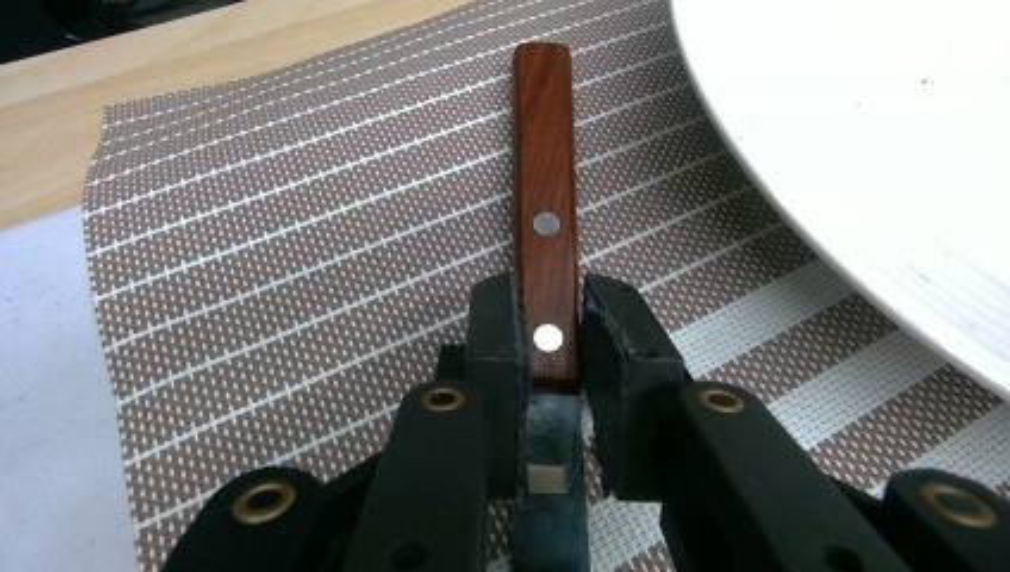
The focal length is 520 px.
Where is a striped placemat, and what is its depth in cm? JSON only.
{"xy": [298, 189], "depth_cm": 12.9}
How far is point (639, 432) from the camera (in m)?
0.075
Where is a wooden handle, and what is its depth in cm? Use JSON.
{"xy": [544, 117], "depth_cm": 11.8}
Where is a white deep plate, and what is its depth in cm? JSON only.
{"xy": [853, 89], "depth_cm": 14.1}
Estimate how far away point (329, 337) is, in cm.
11.3
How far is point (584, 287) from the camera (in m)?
0.097
